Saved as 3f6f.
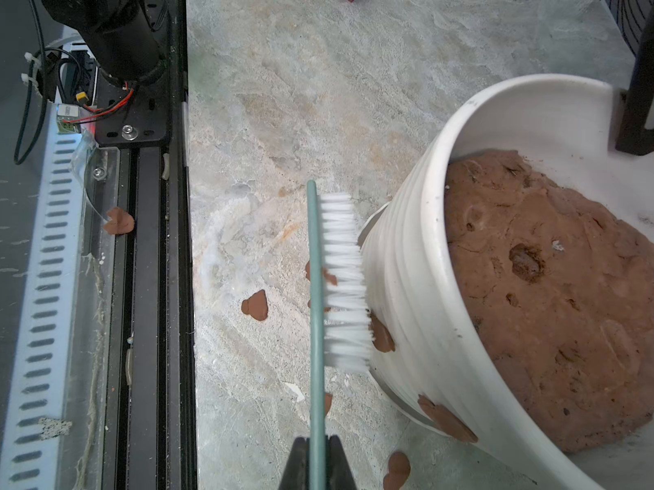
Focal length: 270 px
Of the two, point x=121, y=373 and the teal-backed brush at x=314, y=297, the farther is point x=121, y=373.
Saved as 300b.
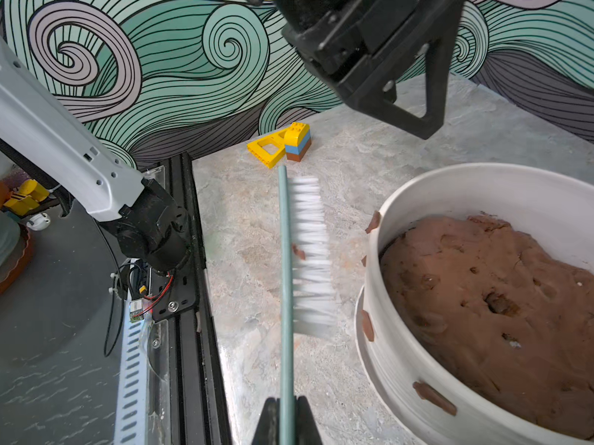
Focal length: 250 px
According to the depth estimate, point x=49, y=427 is 29.7 cm from the camera.
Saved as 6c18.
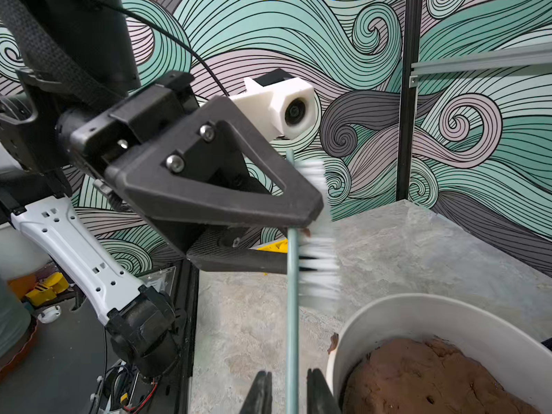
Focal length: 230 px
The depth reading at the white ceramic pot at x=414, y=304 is 27.3 cm.
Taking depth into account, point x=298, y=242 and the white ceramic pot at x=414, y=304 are 25.2 cm apart.
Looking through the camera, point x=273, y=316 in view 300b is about 34.3 cm away.
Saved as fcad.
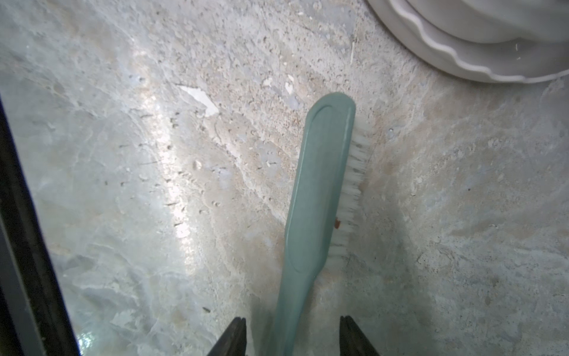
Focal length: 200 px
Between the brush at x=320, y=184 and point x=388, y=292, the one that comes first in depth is the brush at x=320, y=184.
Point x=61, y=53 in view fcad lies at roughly 8.6 cm from the camera.
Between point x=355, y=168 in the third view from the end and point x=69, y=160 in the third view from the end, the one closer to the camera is point x=69, y=160 in the third view from the end.
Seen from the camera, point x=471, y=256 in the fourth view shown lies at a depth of 13.7 cm.
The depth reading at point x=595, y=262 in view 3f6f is 16.0 cm.
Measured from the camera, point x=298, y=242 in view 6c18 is 9.9 cm away.
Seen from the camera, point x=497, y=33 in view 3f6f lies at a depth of 36.0 cm.
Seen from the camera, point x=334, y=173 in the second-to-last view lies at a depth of 74.9 cm.
